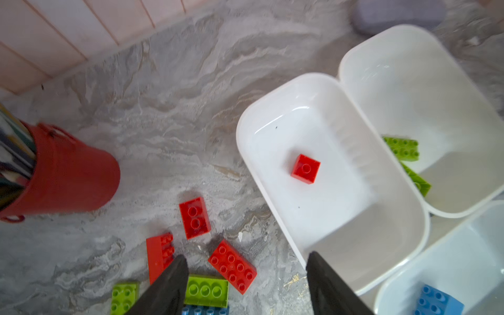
- depth of the oblong red brick at (232,265): 24.1 cm
- left/right shift for the oblong red brick at (232,265): left by 1.7 cm
- the oblong red brick at (232,265) height off gripper centerline, wrist view: down by 13.8 cm
